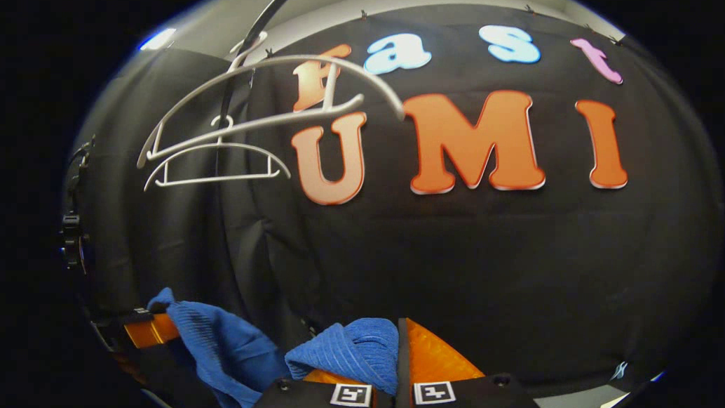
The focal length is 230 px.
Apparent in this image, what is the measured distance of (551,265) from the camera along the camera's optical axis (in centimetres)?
40.9

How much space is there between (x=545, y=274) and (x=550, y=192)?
246 millimetres

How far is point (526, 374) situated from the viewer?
0.408 metres

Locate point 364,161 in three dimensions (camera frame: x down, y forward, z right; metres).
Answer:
(-0.148, 0.671, 0.003)

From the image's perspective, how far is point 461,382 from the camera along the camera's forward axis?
5.2 cm

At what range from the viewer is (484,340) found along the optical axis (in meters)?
0.499

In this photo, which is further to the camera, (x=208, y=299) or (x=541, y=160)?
(x=208, y=299)

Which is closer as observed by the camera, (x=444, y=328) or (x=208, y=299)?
(x=444, y=328)

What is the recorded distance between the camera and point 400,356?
83 mm

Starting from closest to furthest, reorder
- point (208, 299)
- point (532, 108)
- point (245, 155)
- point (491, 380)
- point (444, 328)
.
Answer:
point (491, 380) < point (532, 108) < point (444, 328) < point (208, 299) < point (245, 155)

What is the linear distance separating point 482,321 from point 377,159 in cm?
64.0

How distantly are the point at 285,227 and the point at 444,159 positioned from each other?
66.7cm

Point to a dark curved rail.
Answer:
(268, 9)

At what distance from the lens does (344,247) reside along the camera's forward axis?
0.741 metres

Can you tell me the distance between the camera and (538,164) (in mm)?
431

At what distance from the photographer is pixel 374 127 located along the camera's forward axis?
0.650 meters

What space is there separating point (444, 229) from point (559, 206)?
1.068 feet

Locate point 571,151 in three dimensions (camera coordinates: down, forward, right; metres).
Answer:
(-0.180, 0.380, 0.534)
